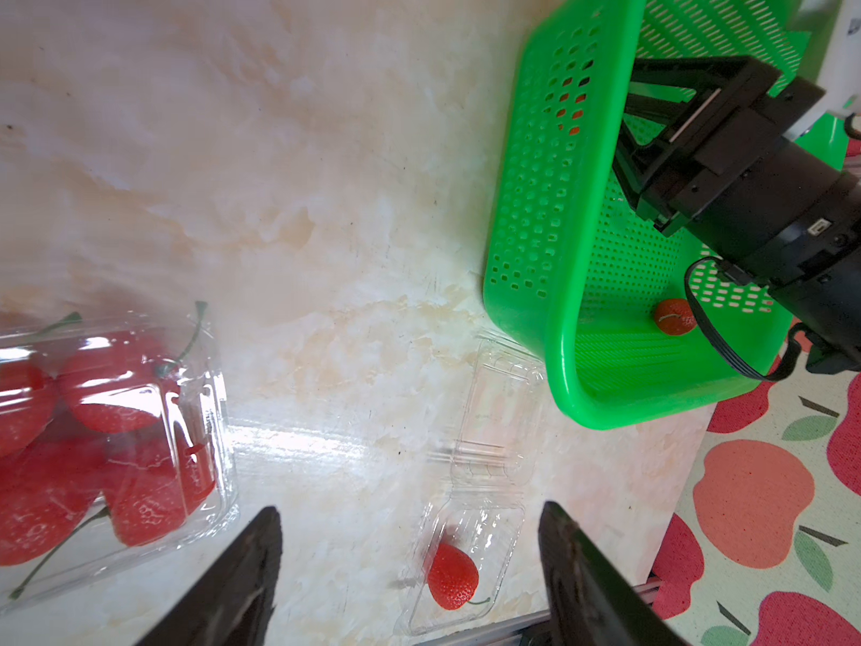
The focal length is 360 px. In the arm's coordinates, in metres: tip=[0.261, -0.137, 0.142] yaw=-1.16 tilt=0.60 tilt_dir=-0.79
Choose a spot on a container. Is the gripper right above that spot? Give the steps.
Container: at (65, 467)
Going straight down, the gripper lands at: (280, 359)
Offset right in the picture ≈ -0.086 m
Offset up in the picture ≈ -0.010 m
Picture right, in the arm's axes = (cos(yaw), sin(yaw)) = (cos(-1.16), sin(-1.16)) = (0.399, -0.917)
Picture up, in the arm's axes = (-sin(yaw), cos(yaw)) = (0.917, 0.399)
Move = offset right × picture right + offset up × picture up = -0.086 × (0.399, -0.917) + (-0.010) × (0.917, 0.399) = (-0.043, 0.075) m
Target = tip + move = (0.261, -0.137) + (-0.043, 0.075) = (0.218, -0.062) m
Length of the move = √((-0.043)² + 0.075²) = 0.086 m
Lined up (within 0.02 m)? 0.086 ≥ 0.02, so no
